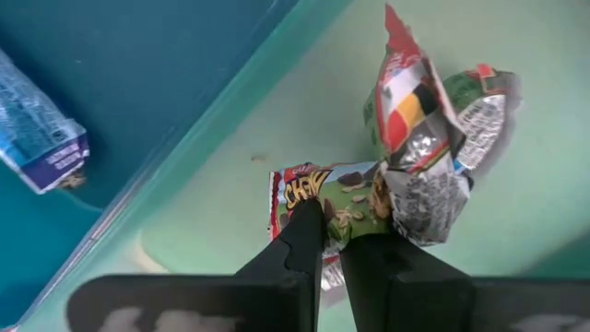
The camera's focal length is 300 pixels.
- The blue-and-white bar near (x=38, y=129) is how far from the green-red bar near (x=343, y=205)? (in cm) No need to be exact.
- Approximately 13 cm.
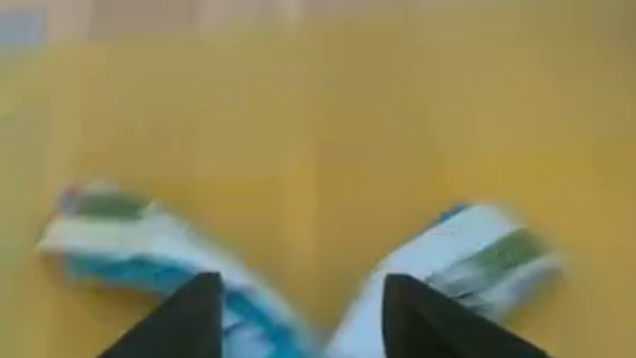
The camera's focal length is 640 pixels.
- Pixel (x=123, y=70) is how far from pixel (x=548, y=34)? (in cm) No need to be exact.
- Approximately 12 cm.
